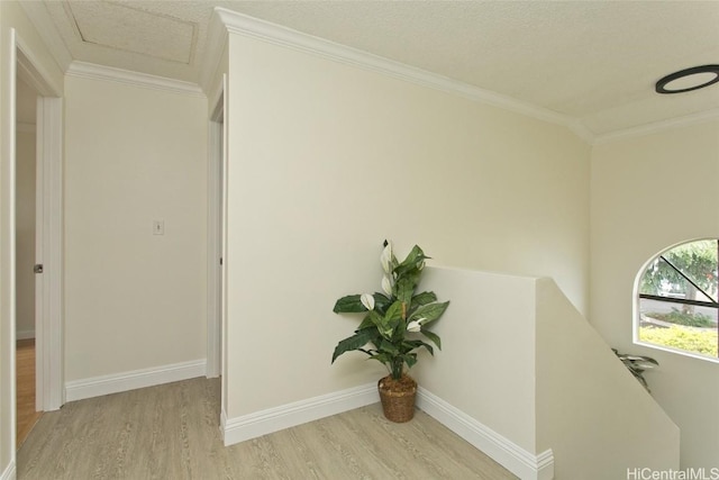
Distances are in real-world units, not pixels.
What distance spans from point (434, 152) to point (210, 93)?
1.74m

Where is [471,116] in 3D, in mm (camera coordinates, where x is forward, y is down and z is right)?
(2924, -1013, 916)

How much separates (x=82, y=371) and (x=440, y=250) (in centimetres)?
268

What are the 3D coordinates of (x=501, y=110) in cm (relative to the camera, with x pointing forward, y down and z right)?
(311, -113, 124)

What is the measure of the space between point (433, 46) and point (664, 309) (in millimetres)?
3480

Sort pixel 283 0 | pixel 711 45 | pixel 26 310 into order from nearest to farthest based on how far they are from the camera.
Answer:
pixel 283 0
pixel 711 45
pixel 26 310

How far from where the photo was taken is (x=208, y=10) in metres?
1.88

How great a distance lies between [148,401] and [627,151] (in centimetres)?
485

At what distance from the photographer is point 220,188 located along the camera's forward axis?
2.83 m

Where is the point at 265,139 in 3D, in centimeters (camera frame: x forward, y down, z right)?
(205, -58, -54)

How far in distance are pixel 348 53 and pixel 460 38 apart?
69cm

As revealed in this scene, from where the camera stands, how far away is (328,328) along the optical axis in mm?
2254

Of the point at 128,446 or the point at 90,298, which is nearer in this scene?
the point at 128,446

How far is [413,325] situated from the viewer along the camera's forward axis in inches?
81.3

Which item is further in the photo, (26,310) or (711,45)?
(26,310)

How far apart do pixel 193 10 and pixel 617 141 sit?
4075 millimetres

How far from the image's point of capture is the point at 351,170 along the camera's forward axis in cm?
233

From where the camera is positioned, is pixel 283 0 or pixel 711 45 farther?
pixel 711 45

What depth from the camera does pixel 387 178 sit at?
248cm

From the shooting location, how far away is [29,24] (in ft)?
6.03

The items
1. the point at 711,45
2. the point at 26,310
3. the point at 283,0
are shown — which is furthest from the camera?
the point at 26,310

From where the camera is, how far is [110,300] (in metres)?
2.54

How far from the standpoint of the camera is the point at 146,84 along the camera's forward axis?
2600 millimetres
